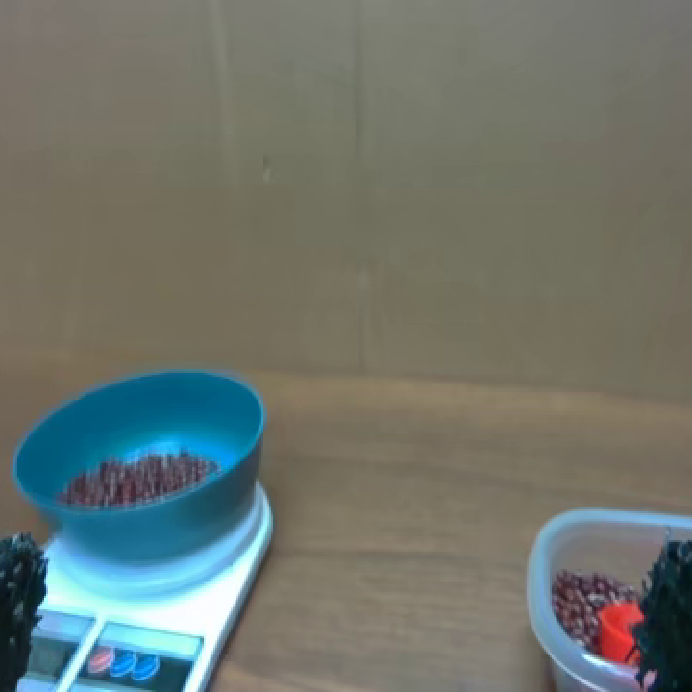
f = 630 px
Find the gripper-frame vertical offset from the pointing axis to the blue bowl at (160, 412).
Down: 19.1 cm.

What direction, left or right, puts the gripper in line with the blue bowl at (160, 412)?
Left.

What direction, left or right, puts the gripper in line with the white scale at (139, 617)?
Left.

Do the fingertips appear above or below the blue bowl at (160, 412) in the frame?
Below.

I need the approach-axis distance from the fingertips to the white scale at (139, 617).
20.9 cm.

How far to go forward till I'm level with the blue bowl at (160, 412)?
36.7 cm.

